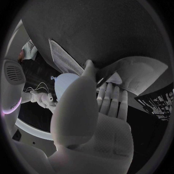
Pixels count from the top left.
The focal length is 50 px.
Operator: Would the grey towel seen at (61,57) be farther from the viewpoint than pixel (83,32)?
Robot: yep
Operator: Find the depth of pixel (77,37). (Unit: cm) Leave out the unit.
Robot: 7.6
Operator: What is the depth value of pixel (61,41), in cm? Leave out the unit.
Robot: 9.8
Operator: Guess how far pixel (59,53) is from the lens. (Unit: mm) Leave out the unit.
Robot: 149
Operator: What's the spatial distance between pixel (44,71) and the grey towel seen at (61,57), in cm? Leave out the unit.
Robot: 128.0
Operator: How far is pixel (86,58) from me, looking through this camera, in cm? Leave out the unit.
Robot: 12.3
